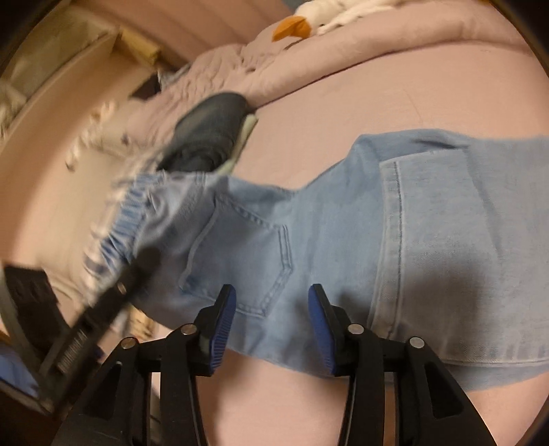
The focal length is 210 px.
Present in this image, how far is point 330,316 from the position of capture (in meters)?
0.085

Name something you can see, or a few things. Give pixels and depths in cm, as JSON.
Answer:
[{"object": "back pocket", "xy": [247, 261], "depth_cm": 18.1}, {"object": "light blue jeans", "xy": [342, 239], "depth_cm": 16.0}]

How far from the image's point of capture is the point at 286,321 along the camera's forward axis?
0.162 m

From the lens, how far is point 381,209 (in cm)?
14.7

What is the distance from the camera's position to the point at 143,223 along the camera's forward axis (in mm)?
134

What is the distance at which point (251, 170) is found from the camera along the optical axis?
0.333 m

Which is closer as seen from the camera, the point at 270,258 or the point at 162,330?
the point at 270,258

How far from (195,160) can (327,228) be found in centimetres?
31.8

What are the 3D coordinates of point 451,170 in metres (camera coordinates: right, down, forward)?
(0.140, -0.052, 0.119)

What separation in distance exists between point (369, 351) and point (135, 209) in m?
0.173

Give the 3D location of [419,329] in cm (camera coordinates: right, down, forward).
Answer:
(8.7, 5.6, 9.7)

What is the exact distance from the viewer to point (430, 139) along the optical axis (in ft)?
0.451

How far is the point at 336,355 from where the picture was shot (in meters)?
0.066

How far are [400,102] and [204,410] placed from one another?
0.438 metres

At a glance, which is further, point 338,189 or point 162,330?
point 162,330

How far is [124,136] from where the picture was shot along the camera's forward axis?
71.3cm

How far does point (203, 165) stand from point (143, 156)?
1.262ft

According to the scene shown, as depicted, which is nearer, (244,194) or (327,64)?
(244,194)
